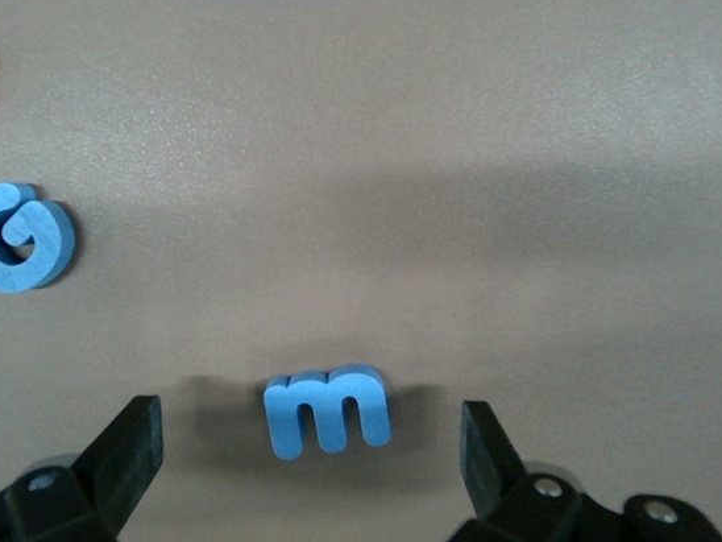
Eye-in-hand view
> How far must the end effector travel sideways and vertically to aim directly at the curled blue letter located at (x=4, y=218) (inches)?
Move 3.6 inches left and 2.6 inches up.
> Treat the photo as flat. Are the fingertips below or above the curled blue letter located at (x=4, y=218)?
In the photo, the fingertips are below the curled blue letter located at (x=4, y=218).
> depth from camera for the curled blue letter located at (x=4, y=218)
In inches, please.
Its depth is about 6.0 inches.
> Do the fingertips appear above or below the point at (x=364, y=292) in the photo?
The fingertips appear below the point at (x=364, y=292) in the photo.
